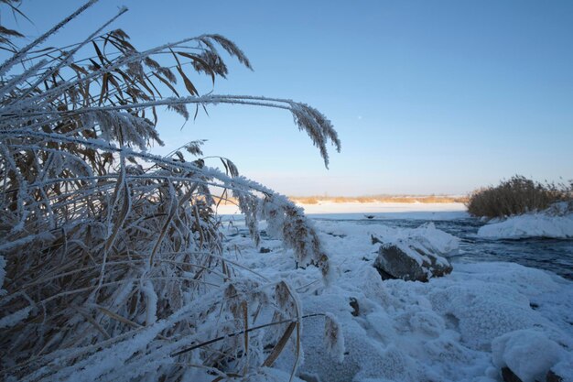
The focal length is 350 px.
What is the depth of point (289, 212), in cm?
205.0
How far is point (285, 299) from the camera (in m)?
2.148
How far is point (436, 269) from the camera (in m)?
3.904
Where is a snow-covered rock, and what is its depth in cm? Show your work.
Pixel: (410, 262)
Edge pixels: (376, 258), (451, 267)
Size in the image = √((451 - 376)² + (267 - 258)²) = 76 px
True size ≈ 85.0 cm
Depth = focal length · true size / size in the image = 350 · 85.0 / 76 = 391.4 cm
